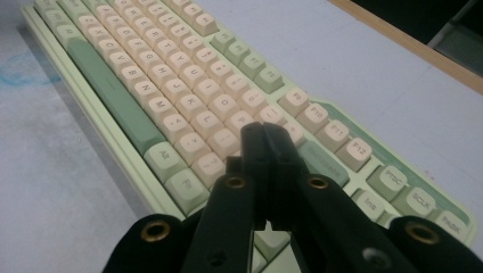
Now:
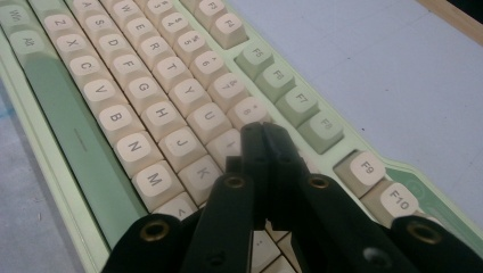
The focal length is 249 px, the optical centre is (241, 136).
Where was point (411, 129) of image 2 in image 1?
[341, 92]
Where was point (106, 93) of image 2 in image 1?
[124, 60]
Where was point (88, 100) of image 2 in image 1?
[112, 63]
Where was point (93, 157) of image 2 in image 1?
[119, 93]
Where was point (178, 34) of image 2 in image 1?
[170, 26]
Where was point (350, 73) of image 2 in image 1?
[296, 58]
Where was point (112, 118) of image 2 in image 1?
[130, 73]
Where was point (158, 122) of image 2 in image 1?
[160, 75]
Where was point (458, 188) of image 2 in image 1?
[373, 127]
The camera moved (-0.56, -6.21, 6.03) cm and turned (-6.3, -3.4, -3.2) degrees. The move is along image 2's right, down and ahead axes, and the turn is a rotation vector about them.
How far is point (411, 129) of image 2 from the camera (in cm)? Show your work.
Match in image 1: (341, 92)
Lens distortion: small
Without the rotation = (341, 92) rotated by (6.3, 3.4, 3.2) degrees = (365, 68)
Disparity in y = 68 − 129 = -61 px
Pixels from centre = 68 − 136 = -68 px
Depth = (focal length × move down − pixels from centre × move ahead) ÷ disparity = (249 × (-6.21) − (-68) × 6.03) ÷ (-61) = (-1546.29 − (-410.04)) ÷ (-61) = -1136.25 ÷ (-61) = 18.6 cm
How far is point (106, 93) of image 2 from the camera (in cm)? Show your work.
Match in image 1: (124, 60)
Lens distortion: small
Without the rotation = (124, 60) rotated by (6.3, 3.4, 3.2) degrees = (142, 25)
Disparity in y = 25 − 93 = -68 px
Pixels from centre = 25 − 136 = -111 px
Depth = (focal length × move down − pixels from centre × move ahead) ÷ disparity = (249 × (-6.21) − (-111) × 6.03) ÷ (-68) = (-1546.29 − (-669.33)) ÷ (-68) = -876.96 ÷ (-68) = 12.9 cm
